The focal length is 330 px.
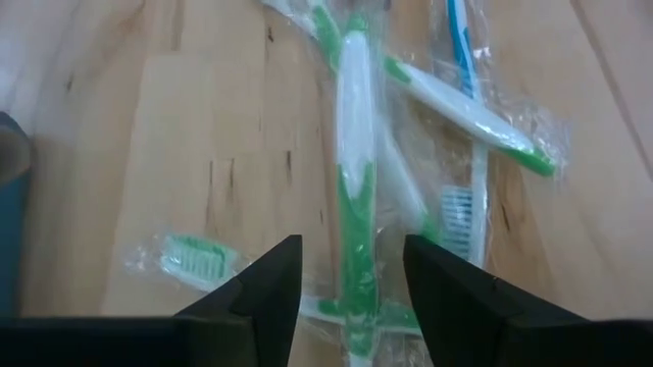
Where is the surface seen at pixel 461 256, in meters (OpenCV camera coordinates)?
(0.048, 0.025, 0.119)

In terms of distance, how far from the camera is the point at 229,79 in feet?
0.555

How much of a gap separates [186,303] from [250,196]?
5.0 cm

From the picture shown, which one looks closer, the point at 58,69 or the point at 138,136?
the point at 138,136

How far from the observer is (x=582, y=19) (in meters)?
0.150

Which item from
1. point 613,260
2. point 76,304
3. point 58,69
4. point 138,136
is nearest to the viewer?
point 613,260

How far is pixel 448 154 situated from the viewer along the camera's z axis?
0.136 metres

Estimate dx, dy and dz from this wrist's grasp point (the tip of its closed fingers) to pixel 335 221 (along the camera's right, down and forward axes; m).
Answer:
(-0.007, -0.005, 0.025)

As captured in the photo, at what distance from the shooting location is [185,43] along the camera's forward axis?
182 millimetres

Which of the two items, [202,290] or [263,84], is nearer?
[202,290]

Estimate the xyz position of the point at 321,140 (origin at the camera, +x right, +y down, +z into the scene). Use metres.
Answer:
(-0.003, -0.021, 0.149)

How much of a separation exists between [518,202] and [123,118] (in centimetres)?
18.9

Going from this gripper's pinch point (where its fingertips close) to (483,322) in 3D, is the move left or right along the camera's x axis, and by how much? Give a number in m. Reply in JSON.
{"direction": "right", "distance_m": 0.020}

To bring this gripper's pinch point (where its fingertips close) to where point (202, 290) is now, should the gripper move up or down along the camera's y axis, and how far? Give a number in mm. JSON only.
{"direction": "down", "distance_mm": 23}

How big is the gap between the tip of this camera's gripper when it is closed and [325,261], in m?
0.025

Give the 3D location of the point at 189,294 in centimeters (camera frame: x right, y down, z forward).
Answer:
(-5.6, 4.4, 13.3)

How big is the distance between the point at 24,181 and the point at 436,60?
0.206 m

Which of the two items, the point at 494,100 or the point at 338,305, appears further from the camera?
the point at 494,100

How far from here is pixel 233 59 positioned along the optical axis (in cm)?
17.3

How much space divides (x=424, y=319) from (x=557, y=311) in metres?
0.035

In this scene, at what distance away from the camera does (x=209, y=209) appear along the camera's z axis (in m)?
0.145

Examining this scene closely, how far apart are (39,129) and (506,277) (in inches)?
9.32

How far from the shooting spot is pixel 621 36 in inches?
5.66

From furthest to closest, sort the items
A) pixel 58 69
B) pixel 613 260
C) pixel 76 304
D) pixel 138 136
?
1. pixel 58 69
2. pixel 138 136
3. pixel 76 304
4. pixel 613 260

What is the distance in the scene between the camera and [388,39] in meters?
0.161

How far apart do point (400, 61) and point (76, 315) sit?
17.5 cm

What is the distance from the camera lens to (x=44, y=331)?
0.110ft
